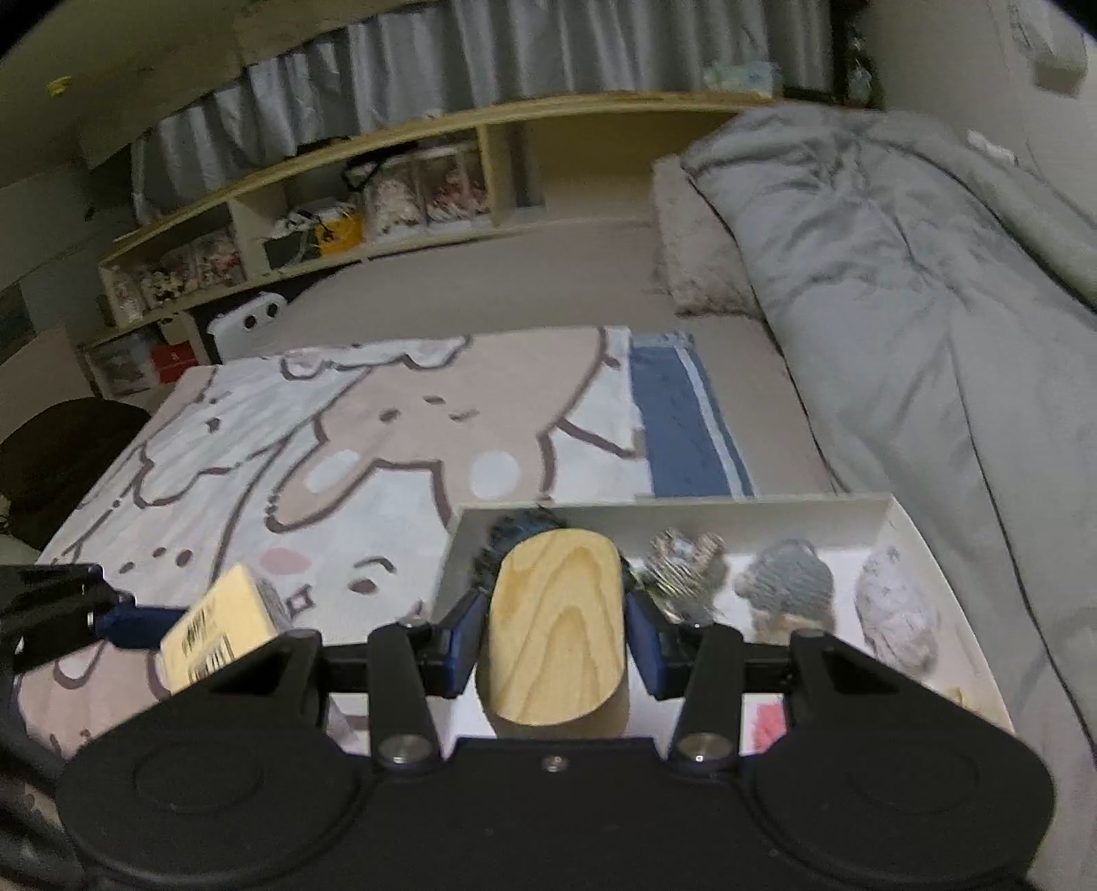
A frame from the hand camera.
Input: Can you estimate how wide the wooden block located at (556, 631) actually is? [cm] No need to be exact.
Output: 4
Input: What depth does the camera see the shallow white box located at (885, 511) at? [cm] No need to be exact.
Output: 32
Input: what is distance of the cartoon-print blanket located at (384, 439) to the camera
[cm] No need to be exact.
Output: 49
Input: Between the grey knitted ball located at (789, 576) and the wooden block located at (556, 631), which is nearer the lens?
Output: wooden block
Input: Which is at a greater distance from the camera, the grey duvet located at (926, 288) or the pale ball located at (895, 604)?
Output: grey duvet
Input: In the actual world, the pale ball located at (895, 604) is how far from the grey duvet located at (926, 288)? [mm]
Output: 362
